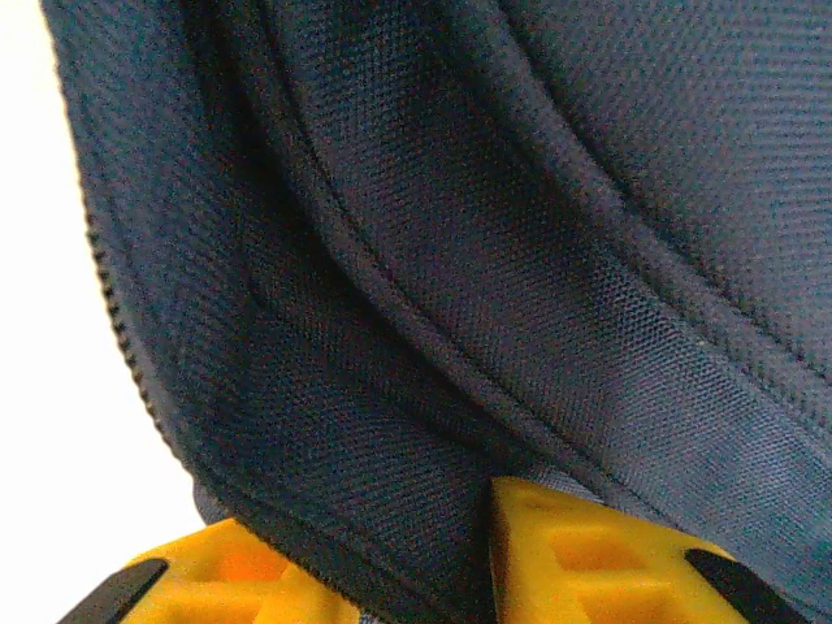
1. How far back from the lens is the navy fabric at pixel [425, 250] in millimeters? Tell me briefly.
About 72 mm from the camera.
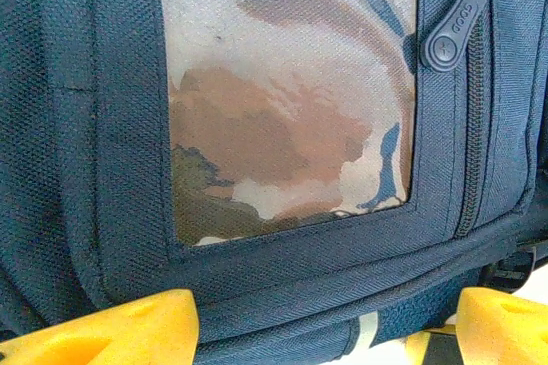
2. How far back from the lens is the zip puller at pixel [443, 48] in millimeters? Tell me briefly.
About 132 mm from the camera.
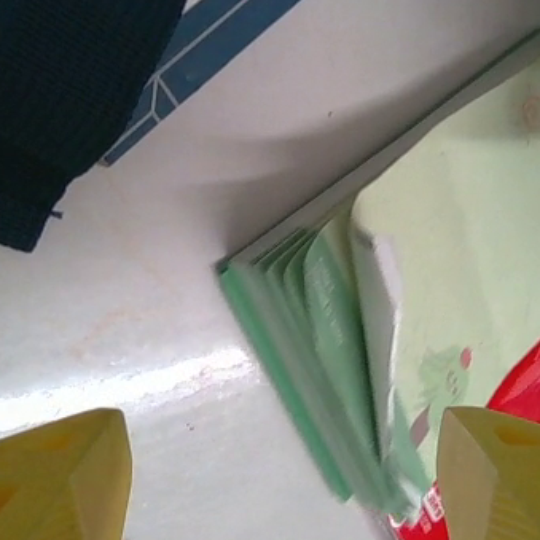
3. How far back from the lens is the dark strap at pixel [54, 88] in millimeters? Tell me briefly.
About 116 mm from the camera.
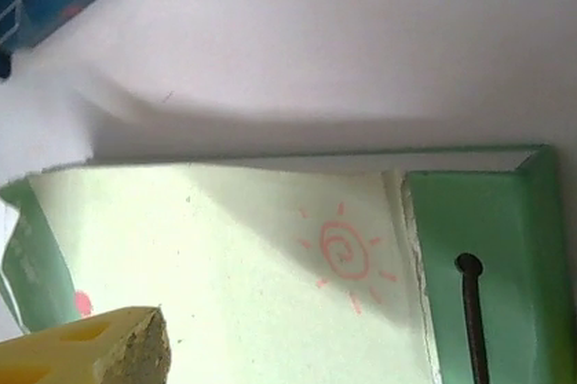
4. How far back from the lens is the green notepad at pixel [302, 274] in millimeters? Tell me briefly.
About 107 mm from the camera.
